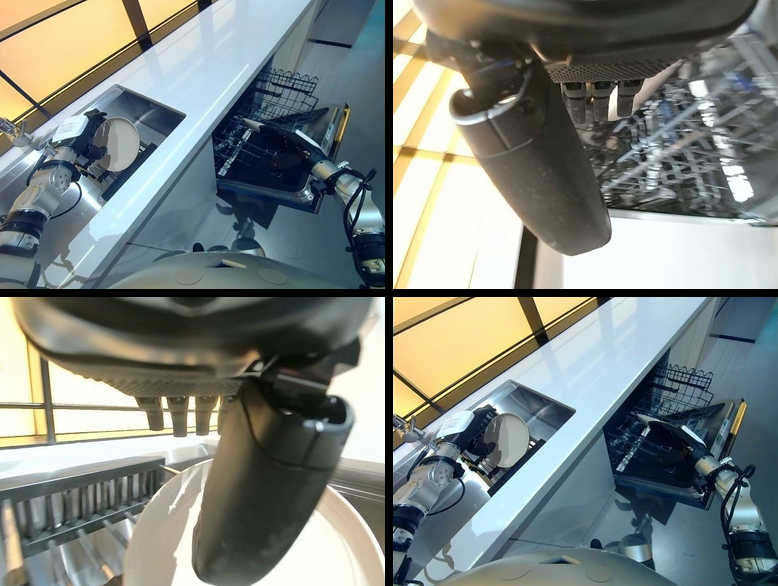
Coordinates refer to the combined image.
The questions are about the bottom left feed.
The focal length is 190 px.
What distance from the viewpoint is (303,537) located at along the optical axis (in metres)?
0.150

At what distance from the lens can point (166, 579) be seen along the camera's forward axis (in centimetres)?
15.4

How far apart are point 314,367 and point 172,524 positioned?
17.3cm

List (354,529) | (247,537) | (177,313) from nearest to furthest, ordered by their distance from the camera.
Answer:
1. (177,313)
2. (247,537)
3. (354,529)

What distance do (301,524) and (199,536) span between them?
4.1cm

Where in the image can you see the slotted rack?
(80, 503)

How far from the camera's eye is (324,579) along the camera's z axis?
0.126m

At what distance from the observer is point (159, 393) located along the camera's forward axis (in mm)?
83

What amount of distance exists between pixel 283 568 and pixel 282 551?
0.314ft

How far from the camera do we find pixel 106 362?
5.9 centimetres

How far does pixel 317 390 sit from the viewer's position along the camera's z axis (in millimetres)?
49

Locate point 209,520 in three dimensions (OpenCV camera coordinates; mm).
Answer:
(7, 31, 73)

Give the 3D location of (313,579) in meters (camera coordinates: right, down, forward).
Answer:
(0.085, 0.097, 0.128)

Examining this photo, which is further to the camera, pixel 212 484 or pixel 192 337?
pixel 212 484

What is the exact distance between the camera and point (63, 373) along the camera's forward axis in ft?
1.240

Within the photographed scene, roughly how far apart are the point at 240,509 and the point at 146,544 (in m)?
0.139

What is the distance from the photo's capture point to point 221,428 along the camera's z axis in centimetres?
10.9

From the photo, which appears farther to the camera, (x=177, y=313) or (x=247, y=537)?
(x=247, y=537)
